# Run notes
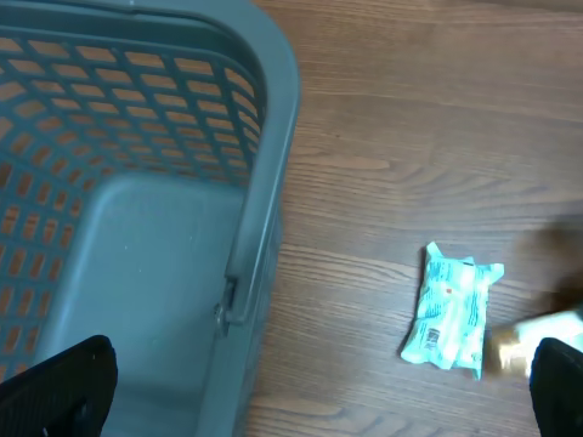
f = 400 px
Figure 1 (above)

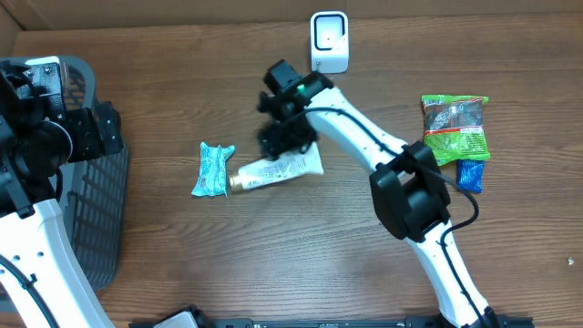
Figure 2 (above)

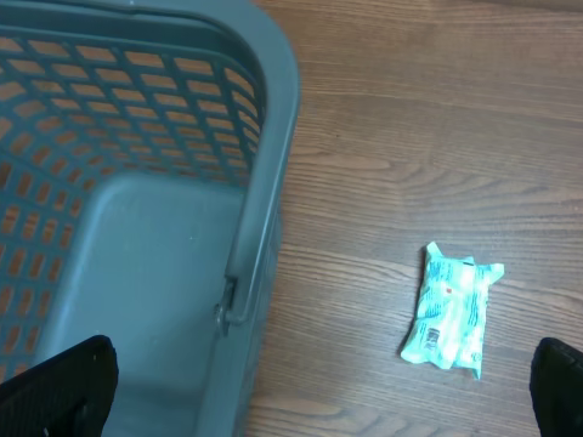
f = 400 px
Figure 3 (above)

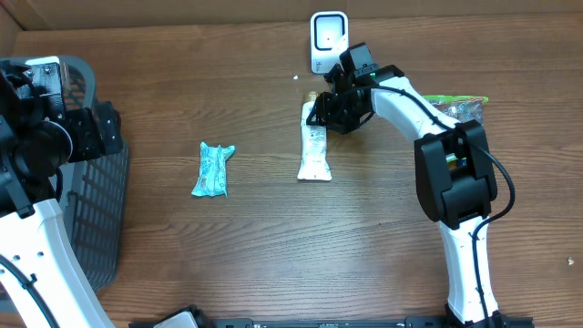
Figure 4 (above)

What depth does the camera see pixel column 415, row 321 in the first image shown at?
Somewhere near 423 millimeters.

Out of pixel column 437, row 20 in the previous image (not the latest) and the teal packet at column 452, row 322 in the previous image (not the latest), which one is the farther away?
I think pixel column 437, row 20 in the previous image (not the latest).

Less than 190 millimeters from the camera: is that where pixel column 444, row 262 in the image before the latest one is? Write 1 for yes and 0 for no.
0

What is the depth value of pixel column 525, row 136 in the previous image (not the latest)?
462 millimeters or so.

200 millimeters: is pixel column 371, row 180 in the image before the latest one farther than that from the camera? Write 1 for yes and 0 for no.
1

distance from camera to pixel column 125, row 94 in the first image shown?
317 millimeters or so.

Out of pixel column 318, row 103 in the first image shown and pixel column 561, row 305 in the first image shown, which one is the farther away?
Pixel column 318, row 103 in the first image shown.

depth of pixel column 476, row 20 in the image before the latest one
512 millimeters or so.

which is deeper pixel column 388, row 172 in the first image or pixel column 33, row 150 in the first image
Pixel column 388, row 172 in the first image is further.

